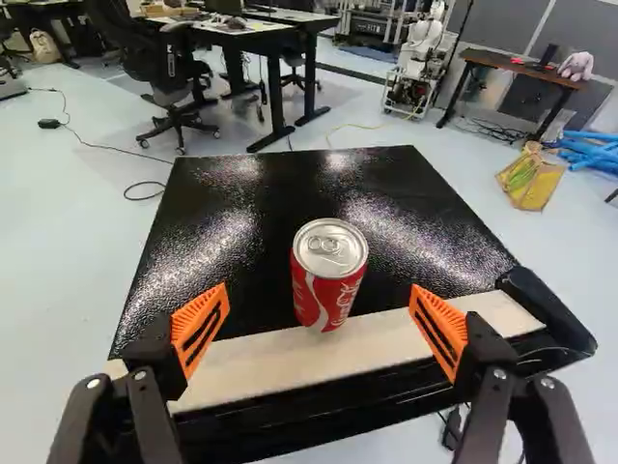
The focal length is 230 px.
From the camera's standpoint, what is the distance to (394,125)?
2.503 meters

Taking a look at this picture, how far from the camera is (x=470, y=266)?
291 mm

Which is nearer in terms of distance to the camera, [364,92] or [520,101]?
[520,101]

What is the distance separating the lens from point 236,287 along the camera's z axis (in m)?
0.258

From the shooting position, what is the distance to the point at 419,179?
1.338 ft

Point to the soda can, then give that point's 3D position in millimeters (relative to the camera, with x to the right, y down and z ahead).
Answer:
[328, 274], at (8, 23, 161)

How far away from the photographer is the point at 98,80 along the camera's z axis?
2.872 m

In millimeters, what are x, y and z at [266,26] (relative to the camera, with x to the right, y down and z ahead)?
(-340, -1437, 1516)

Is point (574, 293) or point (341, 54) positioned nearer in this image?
point (574, 293)

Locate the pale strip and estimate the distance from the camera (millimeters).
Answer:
(262, 362), 208 millimeters

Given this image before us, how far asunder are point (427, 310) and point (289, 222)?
218mm

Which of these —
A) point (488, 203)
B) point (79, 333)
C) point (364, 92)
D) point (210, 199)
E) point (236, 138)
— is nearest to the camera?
point (210, 199)

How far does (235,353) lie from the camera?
8.36 inches

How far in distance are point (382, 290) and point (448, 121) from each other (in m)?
3.182

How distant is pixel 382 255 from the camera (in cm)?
29.4

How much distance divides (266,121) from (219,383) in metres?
2.589

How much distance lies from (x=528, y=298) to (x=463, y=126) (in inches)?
122.19

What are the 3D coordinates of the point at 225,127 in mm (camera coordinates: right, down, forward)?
(-889, -1102, 2212)

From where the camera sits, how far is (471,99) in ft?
8.538
